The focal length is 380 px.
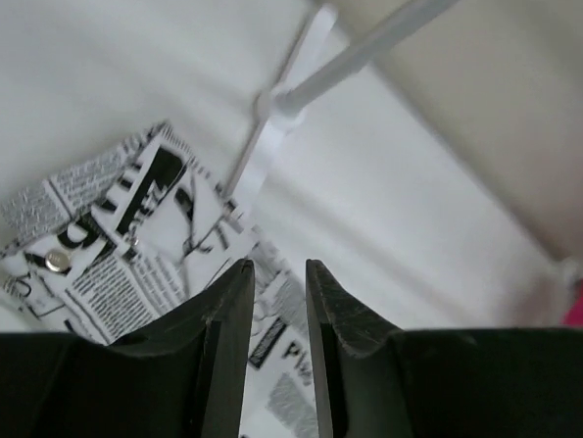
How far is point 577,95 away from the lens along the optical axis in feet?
1.75

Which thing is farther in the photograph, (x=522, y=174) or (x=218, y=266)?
(x=522, y=174)

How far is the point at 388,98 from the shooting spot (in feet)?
1.99

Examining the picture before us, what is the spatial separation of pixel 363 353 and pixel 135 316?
32.5cm

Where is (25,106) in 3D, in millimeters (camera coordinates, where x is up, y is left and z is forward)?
(100, 235, 339)

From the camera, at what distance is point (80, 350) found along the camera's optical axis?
1.42 inches

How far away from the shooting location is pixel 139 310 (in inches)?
12.97

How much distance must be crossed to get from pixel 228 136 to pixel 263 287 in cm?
17.7

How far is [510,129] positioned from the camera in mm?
621

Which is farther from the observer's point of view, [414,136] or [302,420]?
[414,136]

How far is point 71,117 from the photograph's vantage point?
35.6 cm

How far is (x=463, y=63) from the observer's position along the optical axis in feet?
1.85

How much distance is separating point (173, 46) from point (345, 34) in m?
0.28

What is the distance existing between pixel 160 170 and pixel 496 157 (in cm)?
59.3

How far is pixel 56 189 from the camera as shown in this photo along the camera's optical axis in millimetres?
306

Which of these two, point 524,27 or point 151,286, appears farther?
point 524,27

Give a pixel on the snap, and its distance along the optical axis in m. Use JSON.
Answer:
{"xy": [58, 262], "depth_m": 0.296}

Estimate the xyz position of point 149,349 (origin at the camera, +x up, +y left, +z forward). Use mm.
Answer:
(-22, 24, 64)
